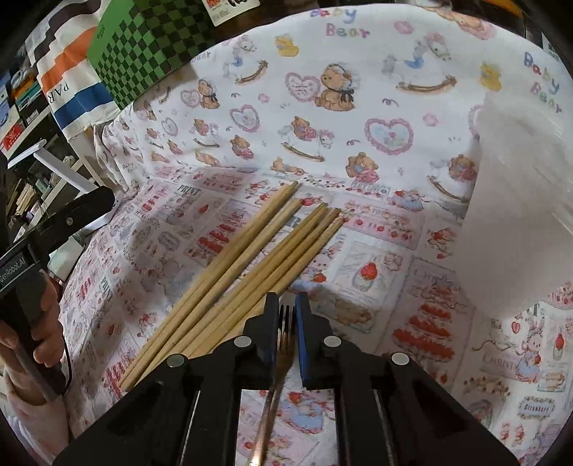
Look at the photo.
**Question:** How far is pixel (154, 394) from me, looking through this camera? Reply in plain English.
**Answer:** Somewhere near 5.0 cm.

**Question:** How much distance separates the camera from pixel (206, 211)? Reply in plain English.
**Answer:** I'd estimate 22.0 cm.

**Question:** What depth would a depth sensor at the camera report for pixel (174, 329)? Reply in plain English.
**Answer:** Maybe 13.9 cm.

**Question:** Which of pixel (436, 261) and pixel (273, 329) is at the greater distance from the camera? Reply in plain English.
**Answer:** The farther one is pixel (436, 261).

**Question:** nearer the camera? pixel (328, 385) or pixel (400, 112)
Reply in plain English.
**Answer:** Pixel (328, 385) is nearer.

